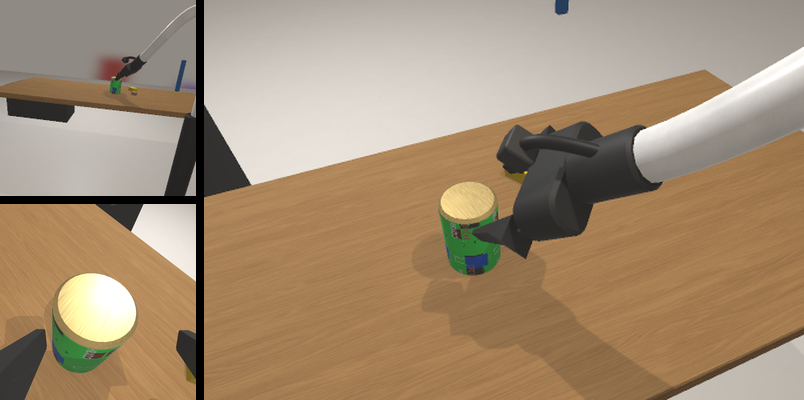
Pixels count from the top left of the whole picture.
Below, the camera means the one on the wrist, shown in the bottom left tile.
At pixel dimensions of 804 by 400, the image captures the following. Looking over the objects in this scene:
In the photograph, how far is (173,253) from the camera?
1.64 meters

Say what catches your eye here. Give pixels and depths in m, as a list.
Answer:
- can [90, 321]: 0.121 m

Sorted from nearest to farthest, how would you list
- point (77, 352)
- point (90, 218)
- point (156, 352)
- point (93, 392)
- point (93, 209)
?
point (77, 352), point (93, 392), point (156, 352), point (90, 218), point (93, 209)

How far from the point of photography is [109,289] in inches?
5.61

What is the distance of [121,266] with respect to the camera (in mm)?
331

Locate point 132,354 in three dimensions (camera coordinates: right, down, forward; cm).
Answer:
(5.0, 7.5, 23.3)

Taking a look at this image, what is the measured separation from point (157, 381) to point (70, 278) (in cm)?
18.5

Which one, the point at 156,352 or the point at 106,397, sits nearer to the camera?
the point at 106,397

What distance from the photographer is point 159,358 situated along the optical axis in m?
0.24

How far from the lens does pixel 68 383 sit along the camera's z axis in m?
0.19

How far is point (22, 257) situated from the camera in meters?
0.28

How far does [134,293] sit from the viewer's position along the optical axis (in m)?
0.30

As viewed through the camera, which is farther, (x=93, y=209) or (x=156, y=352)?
(x=93, y=209)

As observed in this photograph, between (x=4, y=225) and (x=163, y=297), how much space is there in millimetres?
348

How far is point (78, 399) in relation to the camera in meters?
0.19

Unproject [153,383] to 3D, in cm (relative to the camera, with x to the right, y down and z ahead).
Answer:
(7.4, 10.9, 21.7)

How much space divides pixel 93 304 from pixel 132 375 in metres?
0.14

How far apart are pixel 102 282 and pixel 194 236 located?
2.25 m
